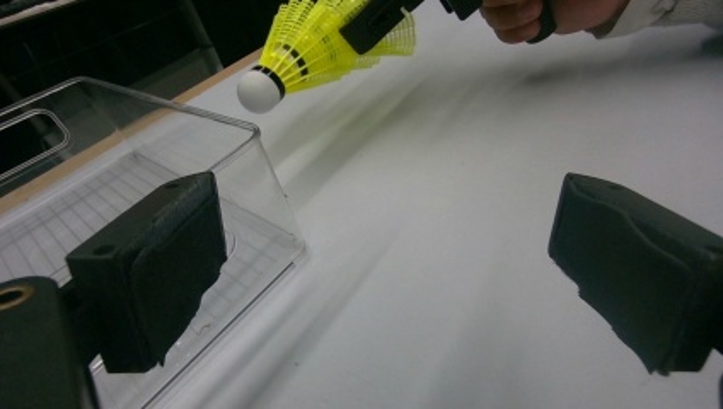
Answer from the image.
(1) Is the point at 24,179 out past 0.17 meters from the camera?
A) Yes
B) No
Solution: A) Yes
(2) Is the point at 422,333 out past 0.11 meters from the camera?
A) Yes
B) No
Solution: A) Yes
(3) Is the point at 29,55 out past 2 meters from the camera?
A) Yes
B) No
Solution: B) No
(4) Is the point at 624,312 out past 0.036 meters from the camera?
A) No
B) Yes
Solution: B) Yes
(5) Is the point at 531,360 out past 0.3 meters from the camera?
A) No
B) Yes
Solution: A) No
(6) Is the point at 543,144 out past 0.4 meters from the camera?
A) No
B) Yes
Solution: A) No
